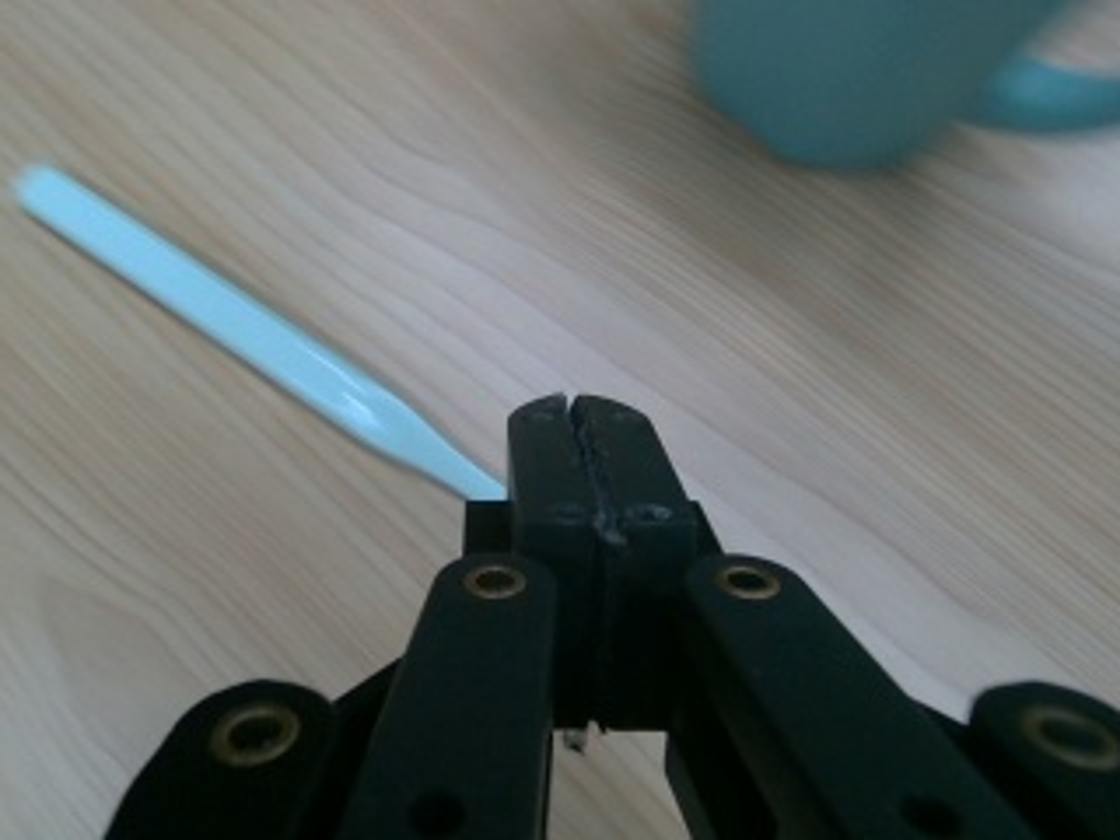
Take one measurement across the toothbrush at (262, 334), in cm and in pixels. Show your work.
Real span ≈ 1.3 cm
Endpoints: (245, 360), (277, 314)
Apparent span = √((277 − 245)² + (360 − 314)²) = 56 px
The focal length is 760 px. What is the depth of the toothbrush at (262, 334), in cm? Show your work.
Depth = focal length × real span ÷ apparent span = 760 × 1.3 ÷ 56 = 17.6 cm
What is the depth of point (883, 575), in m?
0.154
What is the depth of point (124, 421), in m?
0.169
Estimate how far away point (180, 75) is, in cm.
19.4
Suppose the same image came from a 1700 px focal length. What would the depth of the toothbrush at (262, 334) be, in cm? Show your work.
Depth = focal length × real span ÷ apparent span = 1700 × 1.3 ÷ 56 = 39.5 cm
